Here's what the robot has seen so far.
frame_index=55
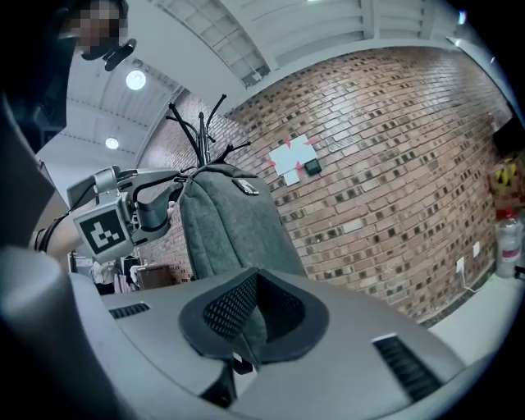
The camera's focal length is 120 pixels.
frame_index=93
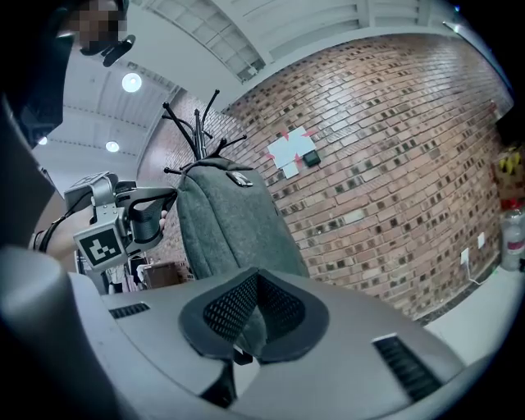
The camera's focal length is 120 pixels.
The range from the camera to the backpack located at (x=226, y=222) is 20 centimetres.
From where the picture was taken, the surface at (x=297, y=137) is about 81 centimetres away.
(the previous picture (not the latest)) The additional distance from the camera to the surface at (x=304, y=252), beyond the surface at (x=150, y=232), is 62 centimetres.
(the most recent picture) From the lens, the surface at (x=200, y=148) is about 43 centimetres away.
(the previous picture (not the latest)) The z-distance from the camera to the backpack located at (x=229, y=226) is 20 centimetres.
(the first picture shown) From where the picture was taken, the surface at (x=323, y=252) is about 71 centimetres away.
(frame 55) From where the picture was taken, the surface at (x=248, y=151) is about 103 centimetres away.
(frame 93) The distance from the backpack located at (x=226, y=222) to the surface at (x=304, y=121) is 96 centimetres.
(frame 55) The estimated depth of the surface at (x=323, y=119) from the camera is 76 centimetres.
